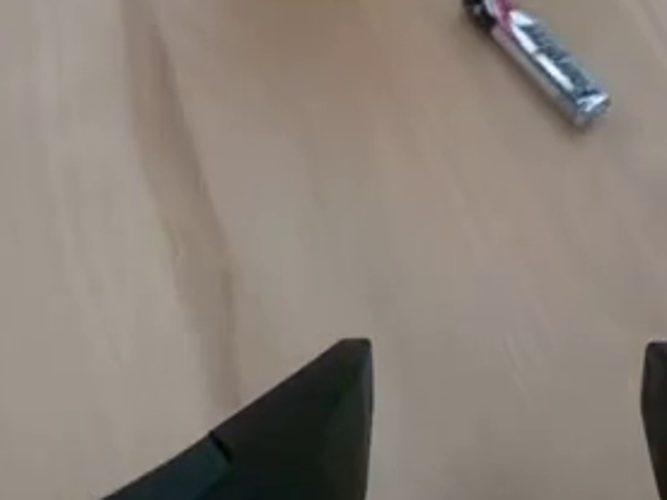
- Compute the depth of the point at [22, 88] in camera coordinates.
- Roughly 159 mm.
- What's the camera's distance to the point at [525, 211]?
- Close to 159 mm.
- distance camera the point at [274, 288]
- 145 mm, roughly.
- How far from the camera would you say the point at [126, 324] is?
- About 139 mm.
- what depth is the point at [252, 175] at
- I'd estimate 155 mm.
